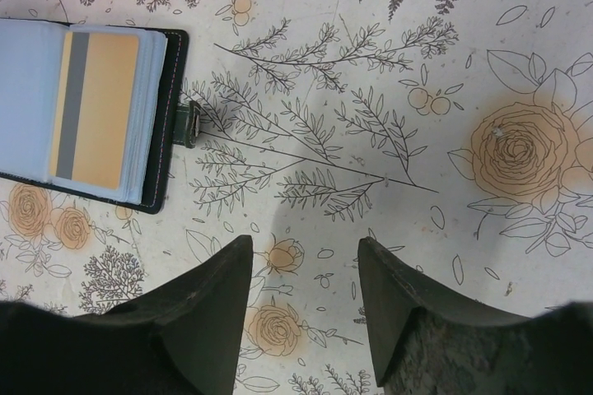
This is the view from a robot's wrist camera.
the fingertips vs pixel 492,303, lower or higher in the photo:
higher
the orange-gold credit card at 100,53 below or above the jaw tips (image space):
above
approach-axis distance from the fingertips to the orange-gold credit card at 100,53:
11 cm
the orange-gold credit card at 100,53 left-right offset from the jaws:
12 cm left
